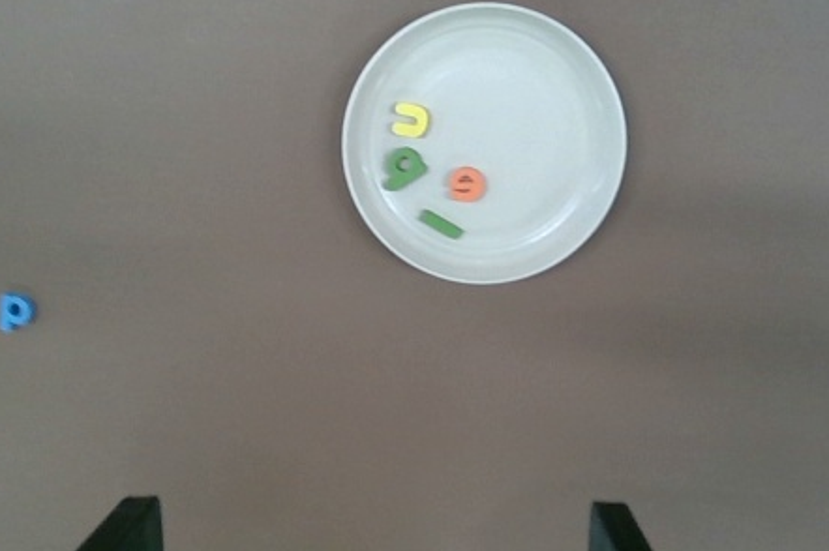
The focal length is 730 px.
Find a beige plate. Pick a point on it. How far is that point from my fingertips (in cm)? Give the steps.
Where the fingertips would meet: pixel (382, 518), depth ≈ 16.4 cm
Beige plate: pixel (548, 104), depth ≈ 51.8 cm
Forward = object depth − fingertip depth = 51.8 − 16.4 = 35.4 cm
Right of the fingertips ≈ 9.5 cm
Down from the fingertips ≈ -16.7 cm
Total distance = √(forward² + right² + down²) = √(35.4² + 9.5² + (-16.7)²) = 40.3 cm
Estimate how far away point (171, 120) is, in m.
0.545
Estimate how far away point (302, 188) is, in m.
0.553
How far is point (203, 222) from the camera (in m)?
0.567
